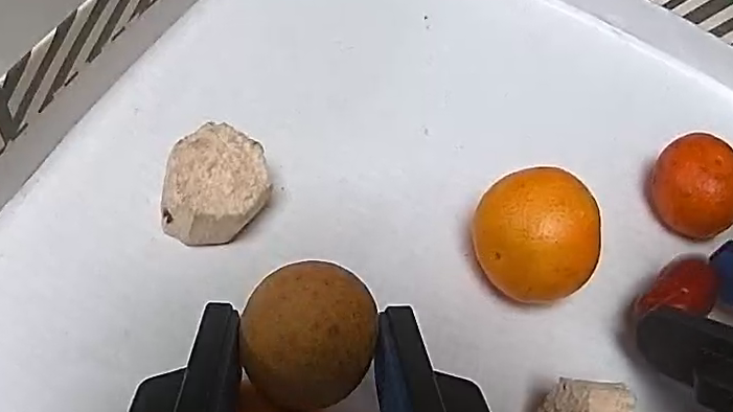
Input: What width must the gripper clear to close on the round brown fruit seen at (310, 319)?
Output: ~2.4 cm.
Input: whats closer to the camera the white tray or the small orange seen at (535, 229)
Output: The small orange.
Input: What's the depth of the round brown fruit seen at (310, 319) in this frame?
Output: ~10.8 cm.
